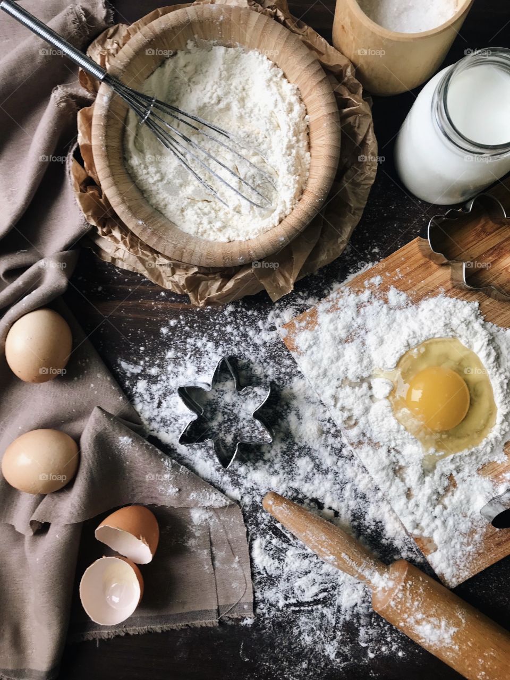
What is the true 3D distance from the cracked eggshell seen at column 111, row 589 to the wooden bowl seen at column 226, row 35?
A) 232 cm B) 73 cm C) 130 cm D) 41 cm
D
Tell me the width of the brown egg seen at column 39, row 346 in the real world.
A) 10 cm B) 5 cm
B
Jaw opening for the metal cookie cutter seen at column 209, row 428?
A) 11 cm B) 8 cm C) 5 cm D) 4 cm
B
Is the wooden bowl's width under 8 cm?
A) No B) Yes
A
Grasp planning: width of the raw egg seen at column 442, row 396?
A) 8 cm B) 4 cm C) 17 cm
A
